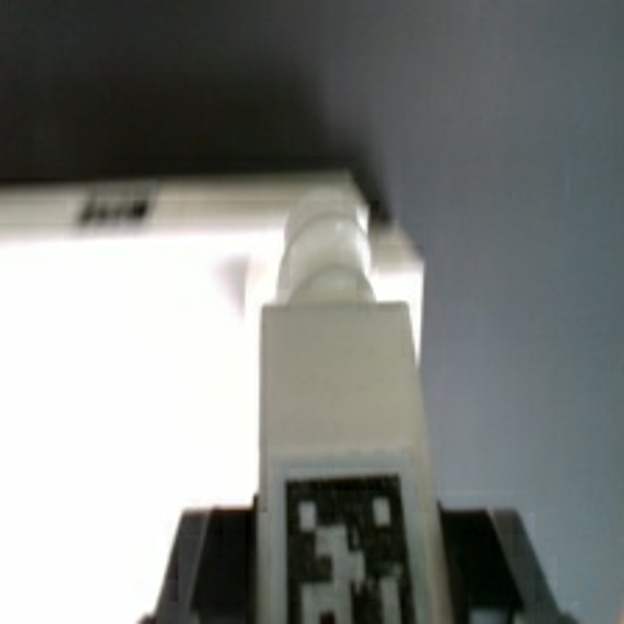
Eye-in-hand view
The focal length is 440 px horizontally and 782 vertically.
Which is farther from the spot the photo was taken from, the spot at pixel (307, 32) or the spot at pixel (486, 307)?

the spot at pixel (486, 307)

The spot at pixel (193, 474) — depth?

approximately 187 mm

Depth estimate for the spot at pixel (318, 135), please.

approximately 164 mm

